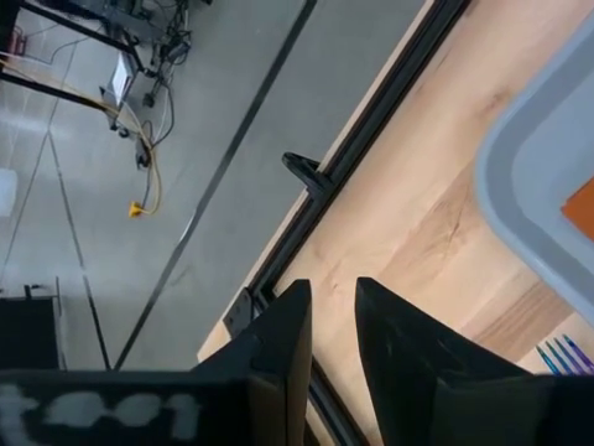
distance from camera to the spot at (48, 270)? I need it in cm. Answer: Around 412.7 cm.
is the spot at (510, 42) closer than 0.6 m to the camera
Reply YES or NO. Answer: YES
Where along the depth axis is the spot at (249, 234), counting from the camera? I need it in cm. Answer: Estimated at 190.9 cm.
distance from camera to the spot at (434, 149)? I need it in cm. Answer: Depth: 35.3 cm.
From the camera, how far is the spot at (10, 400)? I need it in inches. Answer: About 1.4 in.
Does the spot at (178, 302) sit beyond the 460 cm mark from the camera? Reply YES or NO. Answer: NO
